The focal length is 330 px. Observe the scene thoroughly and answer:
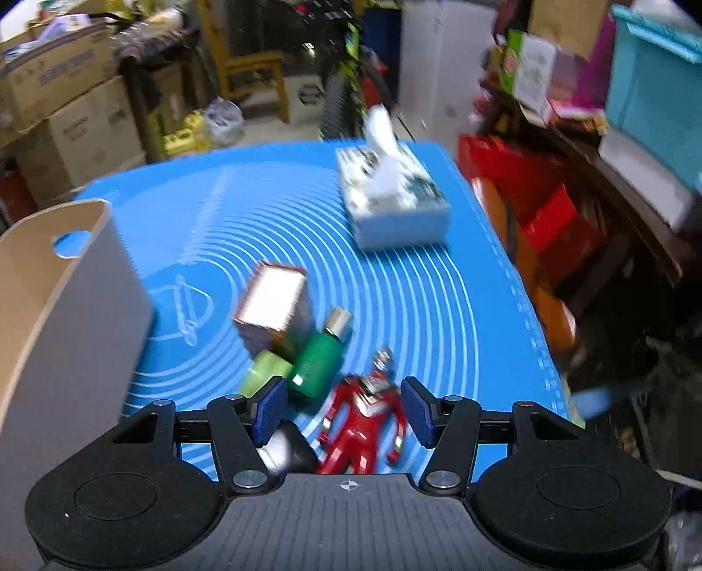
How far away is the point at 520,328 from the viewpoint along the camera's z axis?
25.8 cm

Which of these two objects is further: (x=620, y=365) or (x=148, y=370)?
(x=620, y=365)

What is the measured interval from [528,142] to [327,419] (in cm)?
112.7

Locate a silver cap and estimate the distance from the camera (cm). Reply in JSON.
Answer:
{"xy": [338, 322], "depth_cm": 24.0}

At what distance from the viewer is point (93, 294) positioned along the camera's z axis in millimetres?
169

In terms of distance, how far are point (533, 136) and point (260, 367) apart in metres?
1.13

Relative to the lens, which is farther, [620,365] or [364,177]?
[620,365]

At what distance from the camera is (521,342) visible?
24.9 centimetres

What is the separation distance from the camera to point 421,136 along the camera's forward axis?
4.458 ft

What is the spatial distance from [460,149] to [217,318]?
974 millimetres

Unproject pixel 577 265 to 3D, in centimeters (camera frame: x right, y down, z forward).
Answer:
(54.1, -10.4, 63.8)

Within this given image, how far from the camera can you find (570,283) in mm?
666

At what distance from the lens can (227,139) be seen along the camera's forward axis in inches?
57.66

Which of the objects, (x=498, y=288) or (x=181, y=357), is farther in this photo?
(x=498, y=288)

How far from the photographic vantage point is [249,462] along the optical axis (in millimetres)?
63

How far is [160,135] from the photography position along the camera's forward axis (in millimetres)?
1097

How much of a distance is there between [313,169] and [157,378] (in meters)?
0.33

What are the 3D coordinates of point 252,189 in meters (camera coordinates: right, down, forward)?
(-0.127, -0.157, 0.395)
